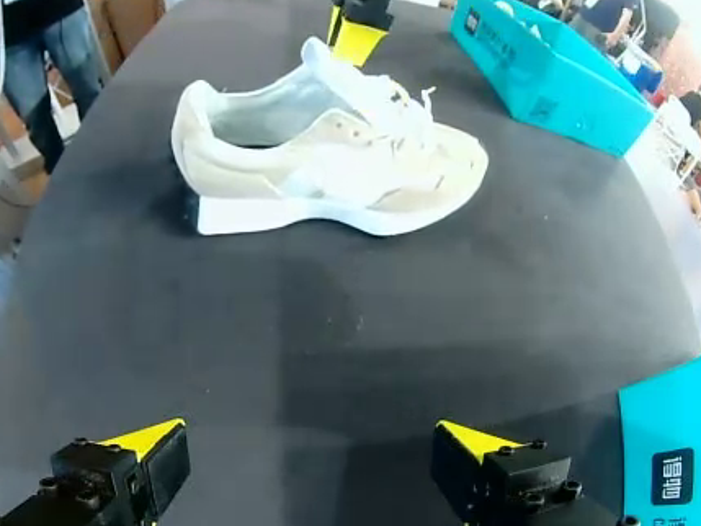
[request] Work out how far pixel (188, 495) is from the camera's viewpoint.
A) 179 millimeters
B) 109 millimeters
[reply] A) 179 millimeters
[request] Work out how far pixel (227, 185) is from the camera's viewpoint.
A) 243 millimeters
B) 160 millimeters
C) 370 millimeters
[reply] A) 243 millimeters
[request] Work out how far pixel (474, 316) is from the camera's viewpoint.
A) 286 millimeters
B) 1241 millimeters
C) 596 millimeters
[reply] A) 286 millimeters
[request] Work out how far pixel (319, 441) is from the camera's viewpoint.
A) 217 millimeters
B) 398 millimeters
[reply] A) 217 millimeters
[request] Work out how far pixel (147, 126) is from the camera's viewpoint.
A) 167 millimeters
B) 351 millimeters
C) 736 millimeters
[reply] B) 351 millimeters
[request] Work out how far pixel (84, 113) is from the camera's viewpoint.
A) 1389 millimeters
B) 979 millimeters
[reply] B) 979 millimeters
